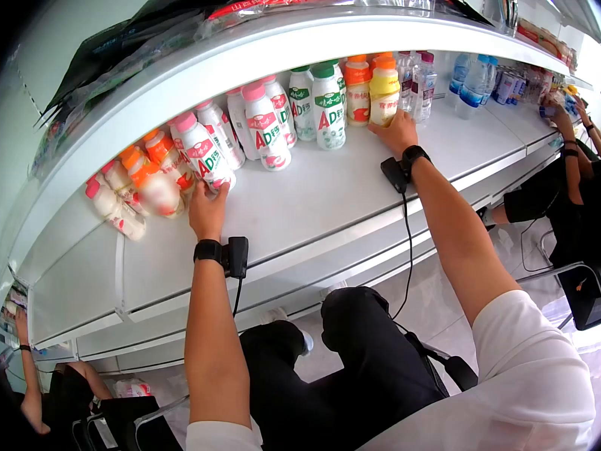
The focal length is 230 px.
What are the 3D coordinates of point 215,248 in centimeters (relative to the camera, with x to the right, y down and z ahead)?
(-14.1, 3.9, 36.6)

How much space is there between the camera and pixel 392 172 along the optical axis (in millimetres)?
413

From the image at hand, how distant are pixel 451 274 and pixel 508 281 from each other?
8.6 centimetres

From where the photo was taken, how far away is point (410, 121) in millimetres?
439

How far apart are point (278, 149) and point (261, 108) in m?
0.096

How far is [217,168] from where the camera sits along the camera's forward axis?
43.5 cm

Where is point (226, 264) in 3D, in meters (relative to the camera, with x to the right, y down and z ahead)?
(-0.124, 0.065, 0.373)

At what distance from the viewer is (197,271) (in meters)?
0.343

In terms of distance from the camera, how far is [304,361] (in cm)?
92.2

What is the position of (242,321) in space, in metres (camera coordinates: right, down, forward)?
(-0.180, 0.290, 0.643)

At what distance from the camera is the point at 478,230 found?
0.781 ft

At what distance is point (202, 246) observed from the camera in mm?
360

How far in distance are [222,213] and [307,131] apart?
0.263m

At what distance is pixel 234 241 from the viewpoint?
1.260 feet

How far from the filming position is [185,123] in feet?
1.134

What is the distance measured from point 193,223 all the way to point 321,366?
850 mm
